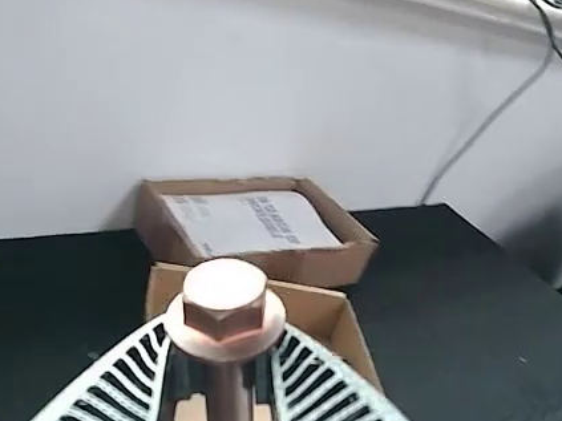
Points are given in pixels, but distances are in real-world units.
Measure the straight-line distance from the spot at (96, 401) to the spot at (424, 233). No need to be exact. Answer in a sentence. The estimated distance from the spot at (424, 233) to the spot at (96, 401) is 83 centimetres.
Check if the spot at (49, 142) is closer to camera than the spot at (355, 55). Yes or no? Yes.
Distance of the spot at (96, 401) from the lens? No need to be exact. Answer in a sentence. Seen from the camera, the spot at (96, 401) lies at a depth of 10 centimetres.
which of the spot at (201, 336) and the spot at (424, 233) does the camera see from farther away
Answer in a sentence. Measured from the camera, the farther of the spot at (201, 336) and the spot at (424, 233) is the spot at (424, 233).
